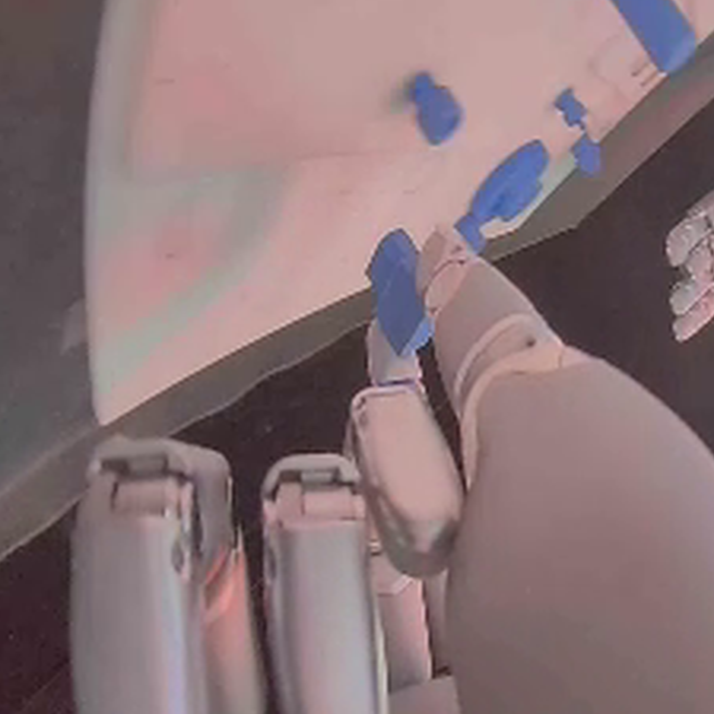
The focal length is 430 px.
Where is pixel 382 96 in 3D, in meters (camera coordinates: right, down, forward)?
(0.004, -0.058, 0.114)

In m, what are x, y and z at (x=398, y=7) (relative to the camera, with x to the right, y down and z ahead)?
(0.005, -0.064, 0.088)

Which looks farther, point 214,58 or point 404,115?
point 404,115

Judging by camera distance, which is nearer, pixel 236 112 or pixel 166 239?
pixel 236 112

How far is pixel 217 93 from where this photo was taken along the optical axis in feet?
0.265

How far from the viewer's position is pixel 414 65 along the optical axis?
0.358 ft

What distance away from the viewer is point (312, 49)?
0.086 metres

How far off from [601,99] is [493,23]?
195 millimetres

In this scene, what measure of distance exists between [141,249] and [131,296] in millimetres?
18

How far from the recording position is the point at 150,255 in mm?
121

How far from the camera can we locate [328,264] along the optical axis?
0.217 meters

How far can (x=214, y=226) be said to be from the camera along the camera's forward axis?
13.3cm

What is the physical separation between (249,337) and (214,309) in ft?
0.153

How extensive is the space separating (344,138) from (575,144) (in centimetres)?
26.7

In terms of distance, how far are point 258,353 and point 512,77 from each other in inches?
6.96

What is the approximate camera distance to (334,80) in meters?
0.099

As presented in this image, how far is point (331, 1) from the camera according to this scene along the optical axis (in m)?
0.078

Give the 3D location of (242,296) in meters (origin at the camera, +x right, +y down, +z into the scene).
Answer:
(-0.048, -0.020, 0.181)

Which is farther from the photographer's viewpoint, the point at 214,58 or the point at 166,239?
the point at 166,239

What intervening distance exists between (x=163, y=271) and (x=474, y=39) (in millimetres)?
107

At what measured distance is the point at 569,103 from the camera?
0.208 metres
